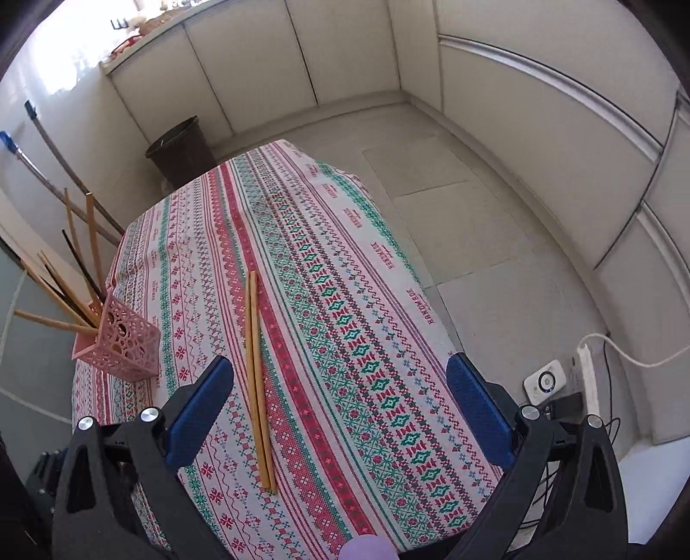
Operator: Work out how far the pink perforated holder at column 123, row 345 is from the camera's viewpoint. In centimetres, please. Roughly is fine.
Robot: I'd say 22 centimetres.
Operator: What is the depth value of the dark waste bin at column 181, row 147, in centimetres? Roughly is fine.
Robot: The camera is 75 centimetres from the dark waste bin at column 181, row 147.
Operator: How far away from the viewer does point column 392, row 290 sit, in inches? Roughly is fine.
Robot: Depth: 10 inches.
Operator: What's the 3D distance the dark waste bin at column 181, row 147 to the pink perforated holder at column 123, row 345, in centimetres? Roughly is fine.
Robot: Straight line: 85 centimetres.
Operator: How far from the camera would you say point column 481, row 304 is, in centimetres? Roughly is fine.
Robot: Its depth is about 49 centimetres.
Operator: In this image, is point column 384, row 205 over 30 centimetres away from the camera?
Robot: yep
